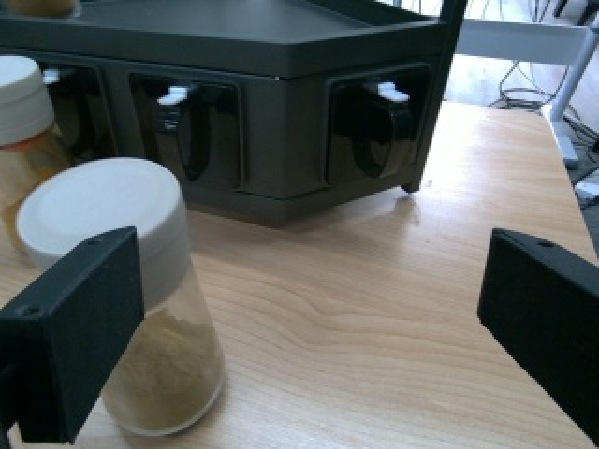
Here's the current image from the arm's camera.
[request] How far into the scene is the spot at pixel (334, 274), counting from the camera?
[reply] 30.4 cm
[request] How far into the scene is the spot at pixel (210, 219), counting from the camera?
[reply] 34.4 cm
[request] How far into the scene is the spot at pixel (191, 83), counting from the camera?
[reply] 26.0 cm
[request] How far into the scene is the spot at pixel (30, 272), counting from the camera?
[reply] 29.2 cm
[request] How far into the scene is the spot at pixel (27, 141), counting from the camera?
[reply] 24.3 cm
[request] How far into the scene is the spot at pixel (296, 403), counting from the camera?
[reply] 23.0 cm
